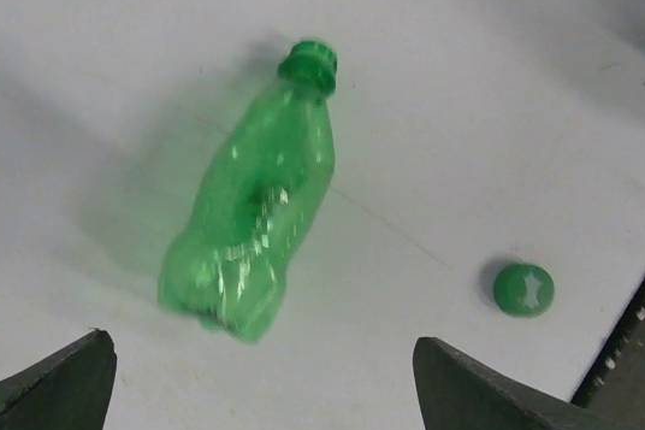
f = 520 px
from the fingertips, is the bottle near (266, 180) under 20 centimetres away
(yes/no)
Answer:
yes
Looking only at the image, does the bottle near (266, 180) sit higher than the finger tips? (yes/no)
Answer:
yes
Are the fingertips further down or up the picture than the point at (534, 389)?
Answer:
up
